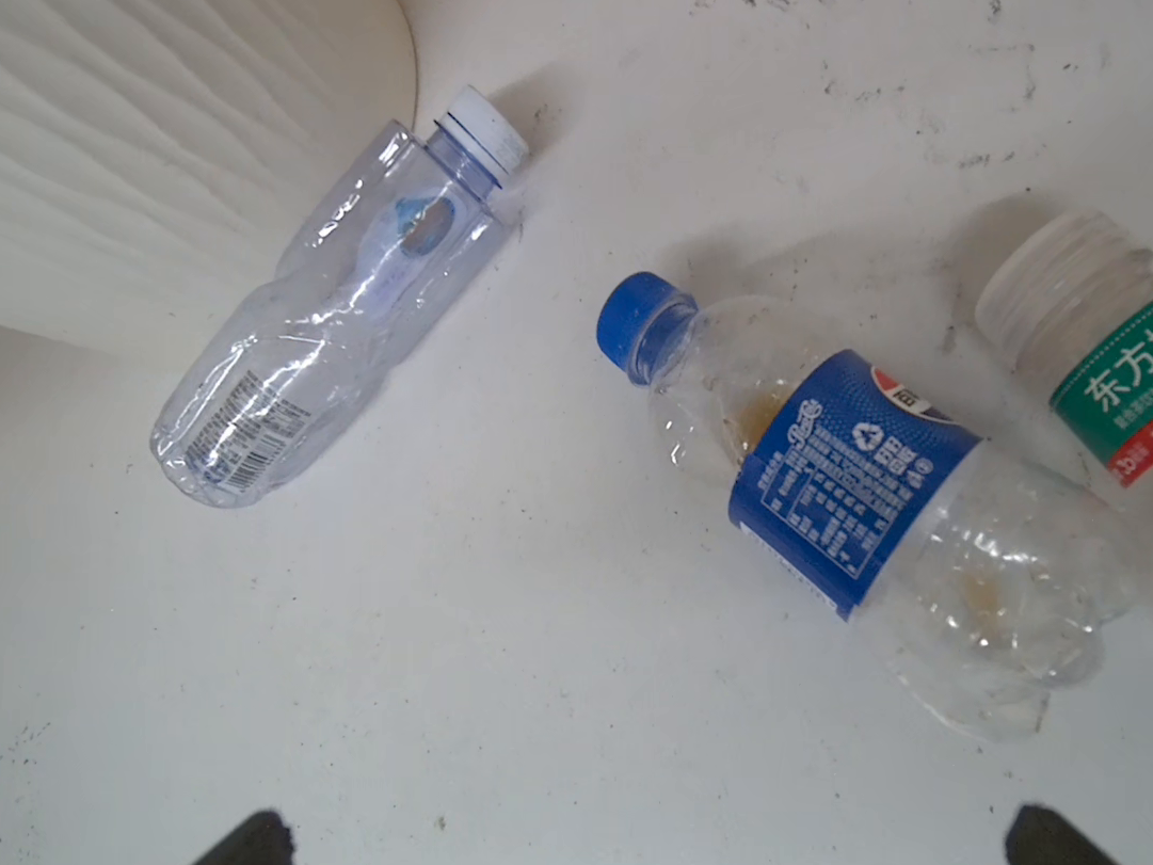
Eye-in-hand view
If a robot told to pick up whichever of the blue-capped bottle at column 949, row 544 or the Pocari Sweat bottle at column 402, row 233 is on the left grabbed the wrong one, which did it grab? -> the blue-capped bottle
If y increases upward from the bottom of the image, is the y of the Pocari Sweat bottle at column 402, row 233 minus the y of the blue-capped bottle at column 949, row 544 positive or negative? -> positive
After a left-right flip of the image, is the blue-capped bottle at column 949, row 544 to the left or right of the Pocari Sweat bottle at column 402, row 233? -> left
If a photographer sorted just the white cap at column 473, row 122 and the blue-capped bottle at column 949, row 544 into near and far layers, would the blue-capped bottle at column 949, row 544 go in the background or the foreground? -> the foreground
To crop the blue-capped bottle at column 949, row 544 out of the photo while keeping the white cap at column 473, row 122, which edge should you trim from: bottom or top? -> bottom
